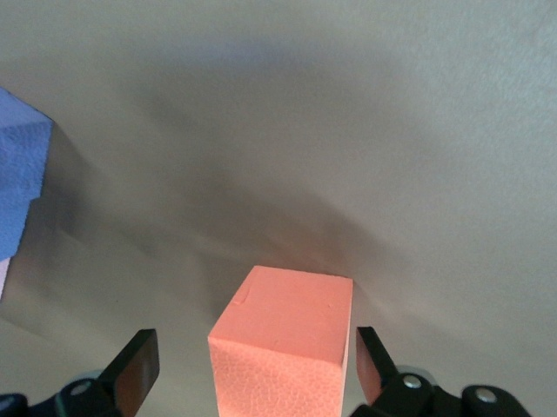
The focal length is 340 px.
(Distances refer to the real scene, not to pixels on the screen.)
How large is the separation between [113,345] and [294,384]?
0.19m

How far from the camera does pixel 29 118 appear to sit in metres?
0.20

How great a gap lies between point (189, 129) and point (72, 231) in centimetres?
12.5

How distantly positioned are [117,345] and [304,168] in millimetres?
217

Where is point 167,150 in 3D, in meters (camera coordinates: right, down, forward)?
(-0.063, -0.033, 0.187)

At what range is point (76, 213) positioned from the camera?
0.23 m

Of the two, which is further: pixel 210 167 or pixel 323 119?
pixel 210 167

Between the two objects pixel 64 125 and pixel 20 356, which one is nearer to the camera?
pixel 64 125

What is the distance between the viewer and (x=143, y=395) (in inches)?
5.21

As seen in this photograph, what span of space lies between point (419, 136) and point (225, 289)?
14.3 cm

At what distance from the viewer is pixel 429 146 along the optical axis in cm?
14.9

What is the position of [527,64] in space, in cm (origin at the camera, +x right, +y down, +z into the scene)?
(9.5, -5.6, 12.8)

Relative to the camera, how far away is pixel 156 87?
0.17 m

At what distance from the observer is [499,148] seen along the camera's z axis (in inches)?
5.57

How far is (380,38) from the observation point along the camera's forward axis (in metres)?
0.14

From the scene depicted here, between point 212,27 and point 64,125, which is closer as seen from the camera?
point 212,27

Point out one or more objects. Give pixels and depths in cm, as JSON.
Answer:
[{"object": "orange block", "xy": [283, 343], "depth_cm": 14.2}]

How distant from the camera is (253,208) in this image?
0.19m
